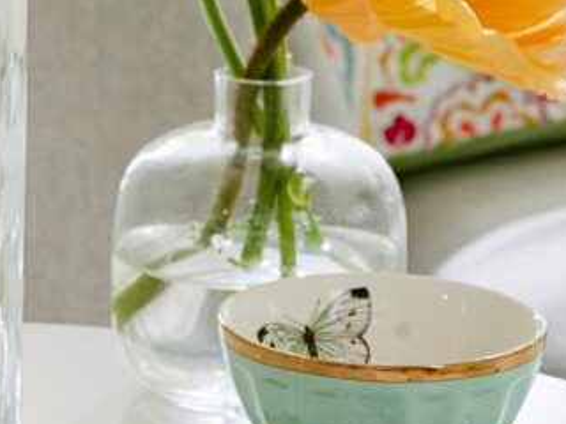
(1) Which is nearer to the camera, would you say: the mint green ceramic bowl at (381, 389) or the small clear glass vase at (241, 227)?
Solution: the mint green ceramic bowl
